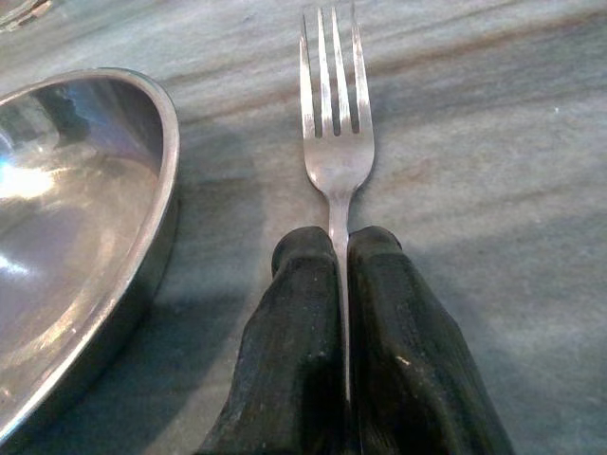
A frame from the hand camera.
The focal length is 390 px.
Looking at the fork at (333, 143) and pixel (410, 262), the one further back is the fork at (333, 143).
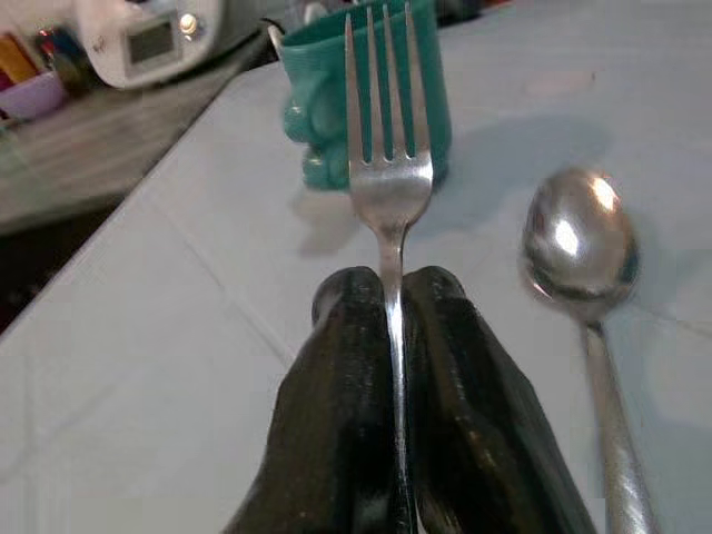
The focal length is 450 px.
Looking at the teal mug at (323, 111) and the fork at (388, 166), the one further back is the teal mug.
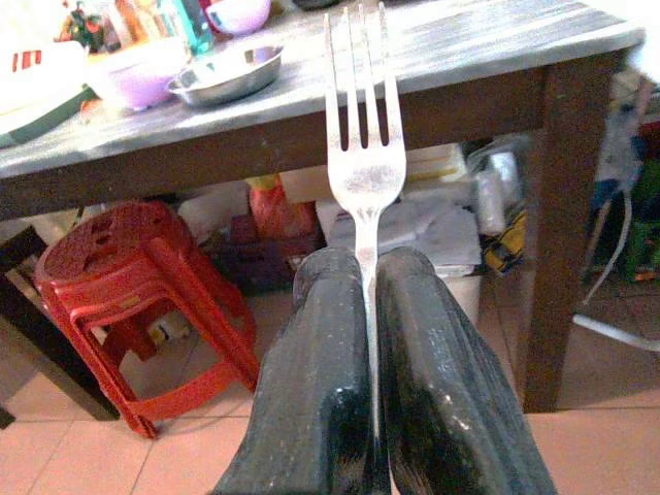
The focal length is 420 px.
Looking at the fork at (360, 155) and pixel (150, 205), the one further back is pixel (150, 205).
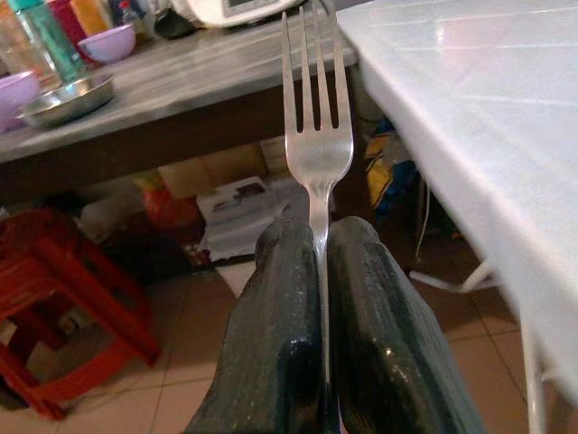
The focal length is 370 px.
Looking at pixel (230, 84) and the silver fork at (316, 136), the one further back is pixel (230, 84).
